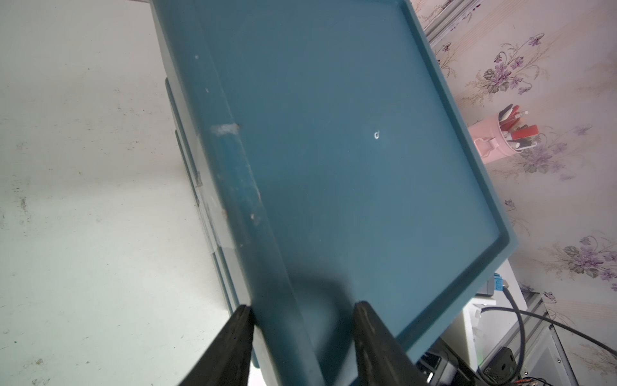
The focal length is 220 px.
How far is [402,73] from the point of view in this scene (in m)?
0.155

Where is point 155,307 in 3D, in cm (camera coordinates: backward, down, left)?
(-24.1, 12.2, 16.7)

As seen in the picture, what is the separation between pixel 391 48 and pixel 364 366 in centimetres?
17.8

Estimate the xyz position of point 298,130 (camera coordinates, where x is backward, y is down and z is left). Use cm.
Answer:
(-10.5, -2.7, 0.3)

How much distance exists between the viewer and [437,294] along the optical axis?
12.2cm

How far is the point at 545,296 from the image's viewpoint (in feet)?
1.844

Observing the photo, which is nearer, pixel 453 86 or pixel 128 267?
pixel 128 267

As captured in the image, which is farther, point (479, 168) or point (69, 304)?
point (69, 304)

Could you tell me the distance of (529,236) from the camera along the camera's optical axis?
56.7cm

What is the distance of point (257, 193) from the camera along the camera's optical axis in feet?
0.267

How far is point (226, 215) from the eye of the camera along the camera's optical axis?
78 mm

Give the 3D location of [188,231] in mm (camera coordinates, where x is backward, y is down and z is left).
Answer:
(-270, 48, 145)

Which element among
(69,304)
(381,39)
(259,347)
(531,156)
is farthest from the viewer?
(531,156)

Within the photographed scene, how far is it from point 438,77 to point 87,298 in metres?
0.378

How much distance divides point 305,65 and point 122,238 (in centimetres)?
26.6

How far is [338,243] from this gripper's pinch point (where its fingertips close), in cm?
3.2

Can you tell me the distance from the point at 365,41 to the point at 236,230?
141 mm

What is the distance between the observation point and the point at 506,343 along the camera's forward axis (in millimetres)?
468

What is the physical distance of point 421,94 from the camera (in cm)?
15.9

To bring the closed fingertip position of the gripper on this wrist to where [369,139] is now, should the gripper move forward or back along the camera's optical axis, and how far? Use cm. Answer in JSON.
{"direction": "forward", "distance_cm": 3.0}

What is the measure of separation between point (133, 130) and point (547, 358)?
3.094ft

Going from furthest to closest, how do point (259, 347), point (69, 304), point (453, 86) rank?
point (453, 86)
point (69, 304)
point (259, 347)

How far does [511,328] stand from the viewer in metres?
0.487

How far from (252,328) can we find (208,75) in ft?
0.315

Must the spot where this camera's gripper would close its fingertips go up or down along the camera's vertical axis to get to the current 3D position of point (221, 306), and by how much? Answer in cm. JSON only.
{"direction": "down", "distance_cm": 8.3}

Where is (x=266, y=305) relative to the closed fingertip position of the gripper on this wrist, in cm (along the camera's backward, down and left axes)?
(2.1, -1.4, 1.3)

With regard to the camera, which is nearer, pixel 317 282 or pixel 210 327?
pixel 317 282
